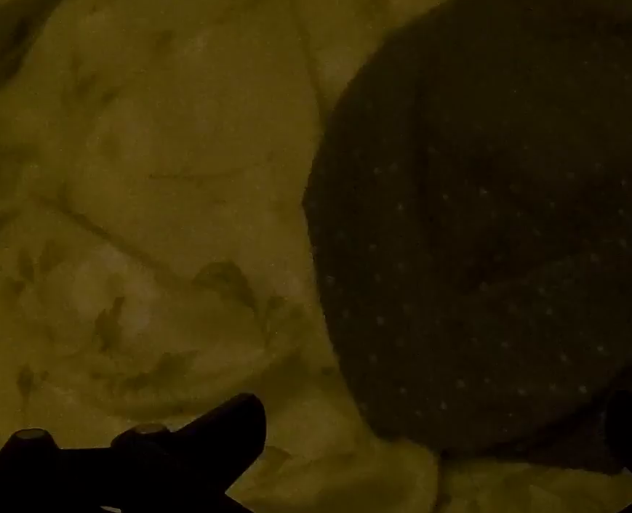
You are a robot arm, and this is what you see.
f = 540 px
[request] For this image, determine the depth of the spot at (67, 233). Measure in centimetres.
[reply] Its depth is about 33.5 centimetres.
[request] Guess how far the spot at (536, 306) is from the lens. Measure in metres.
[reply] The depth is 0.214 metres.
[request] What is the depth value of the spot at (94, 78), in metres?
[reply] It's about 0.352 metres away.
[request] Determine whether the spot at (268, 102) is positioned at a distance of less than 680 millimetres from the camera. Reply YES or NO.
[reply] YES.
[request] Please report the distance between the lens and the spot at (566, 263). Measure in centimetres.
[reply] Approximately 21.5 centimetres.
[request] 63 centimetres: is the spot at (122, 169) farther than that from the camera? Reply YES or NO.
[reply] NO.
